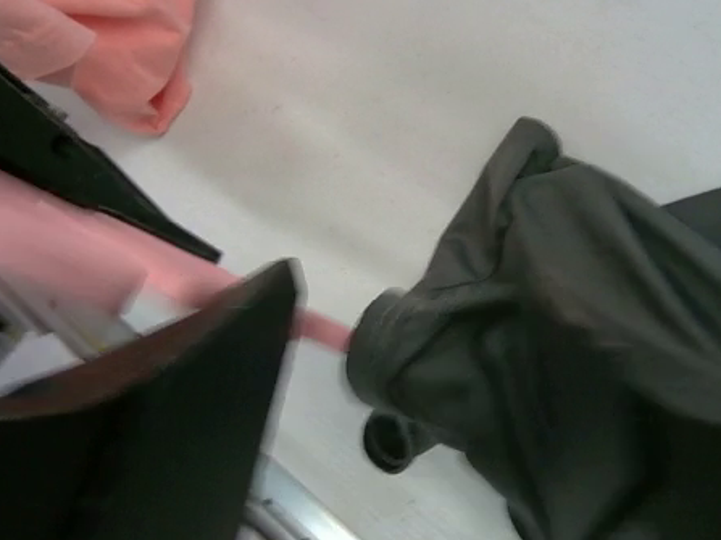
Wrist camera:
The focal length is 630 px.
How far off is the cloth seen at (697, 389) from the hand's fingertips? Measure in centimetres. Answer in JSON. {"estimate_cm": 8.0}
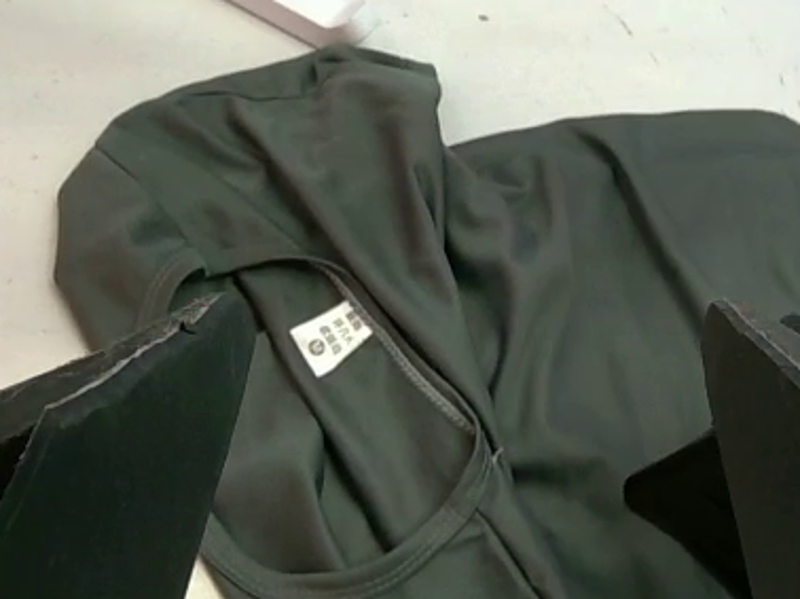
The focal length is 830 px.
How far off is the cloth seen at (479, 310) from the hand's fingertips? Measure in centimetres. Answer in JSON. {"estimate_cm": 24.1}
